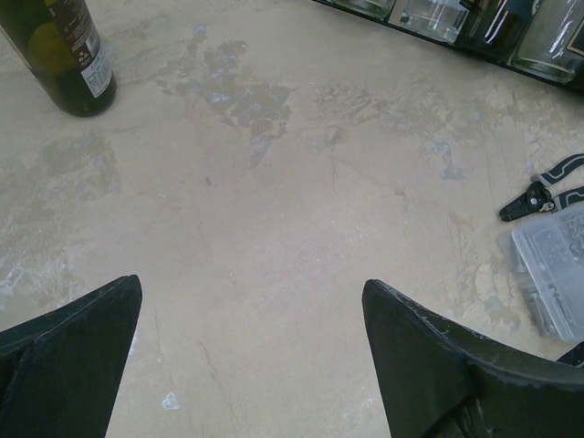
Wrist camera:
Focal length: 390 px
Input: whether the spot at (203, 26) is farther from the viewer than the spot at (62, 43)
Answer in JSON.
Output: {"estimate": true}
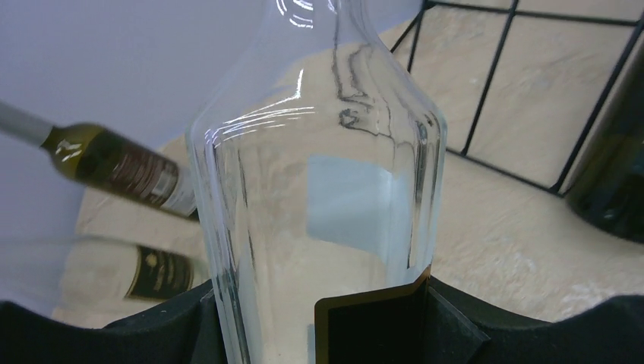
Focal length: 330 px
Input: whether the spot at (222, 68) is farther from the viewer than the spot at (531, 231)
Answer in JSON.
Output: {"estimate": true}
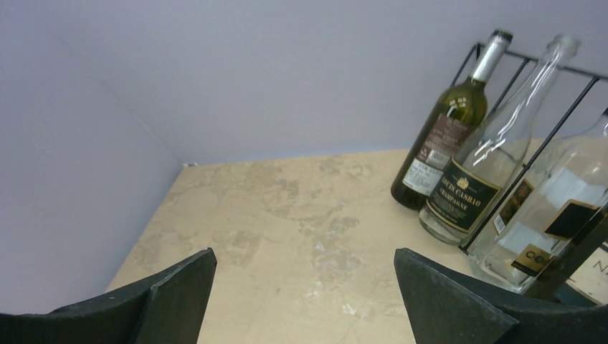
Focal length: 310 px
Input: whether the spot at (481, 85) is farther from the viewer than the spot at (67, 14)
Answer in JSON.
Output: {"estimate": false}
